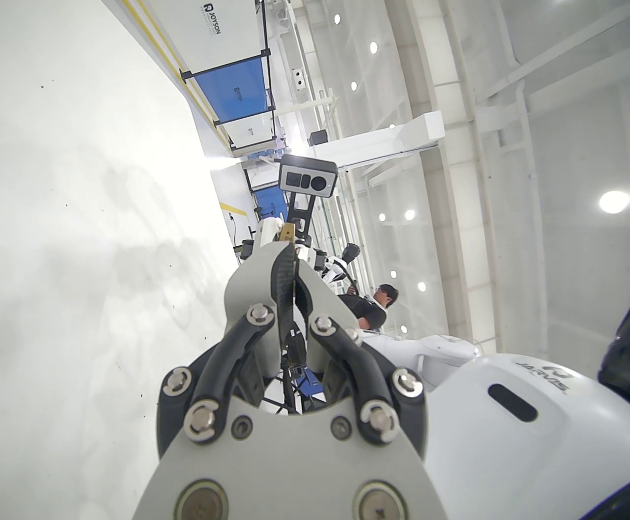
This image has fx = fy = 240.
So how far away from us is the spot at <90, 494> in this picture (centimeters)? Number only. 14.0
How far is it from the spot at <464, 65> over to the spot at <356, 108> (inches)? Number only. 89.6
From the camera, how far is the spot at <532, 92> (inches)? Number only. 91.0
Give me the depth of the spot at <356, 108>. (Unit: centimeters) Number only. 489.8
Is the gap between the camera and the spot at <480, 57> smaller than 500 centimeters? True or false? true
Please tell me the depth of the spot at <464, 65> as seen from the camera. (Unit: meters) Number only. 2.965
